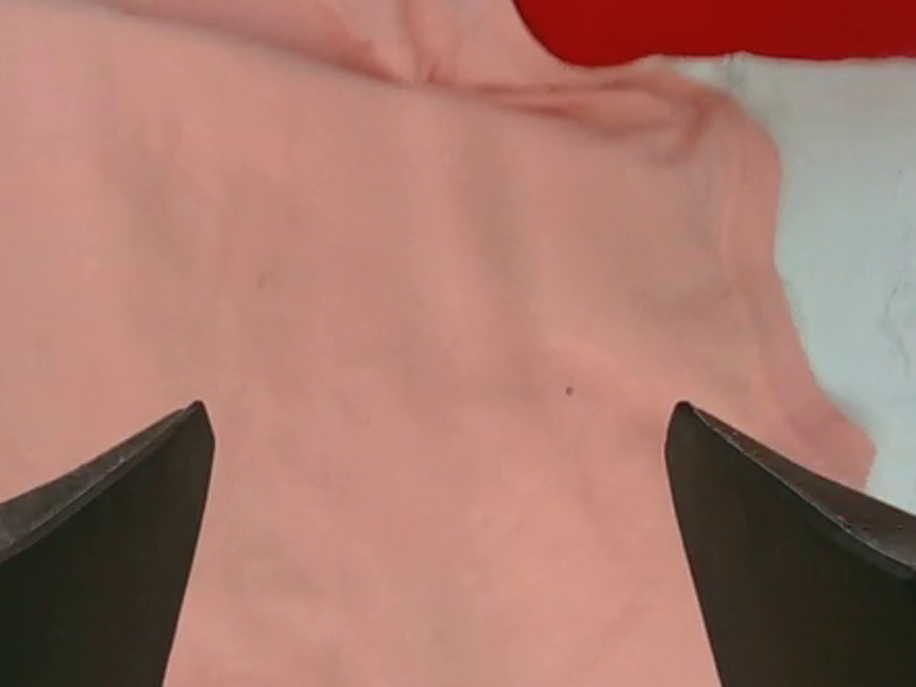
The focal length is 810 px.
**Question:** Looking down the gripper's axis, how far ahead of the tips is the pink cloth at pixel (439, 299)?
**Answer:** 150 millimeters.

